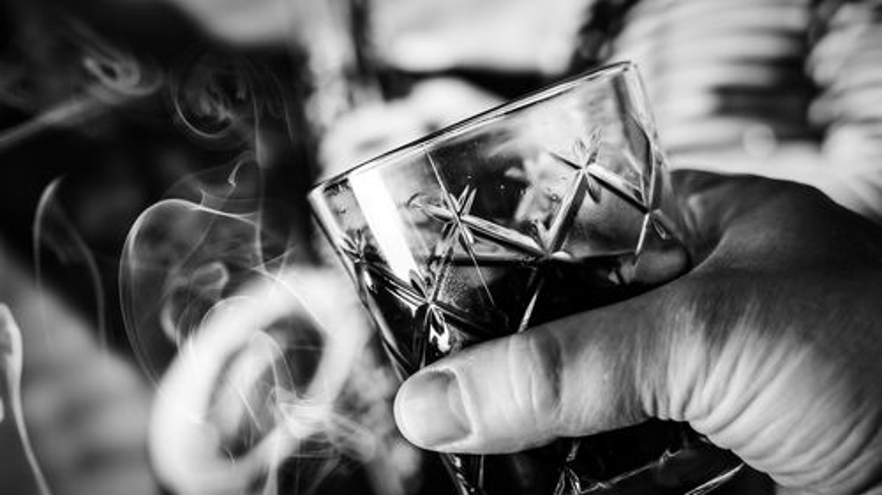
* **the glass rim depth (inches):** 6.9
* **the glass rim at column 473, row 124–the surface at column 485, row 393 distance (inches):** 2.8
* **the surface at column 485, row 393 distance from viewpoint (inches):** 7.8
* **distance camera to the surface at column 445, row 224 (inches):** 7.2
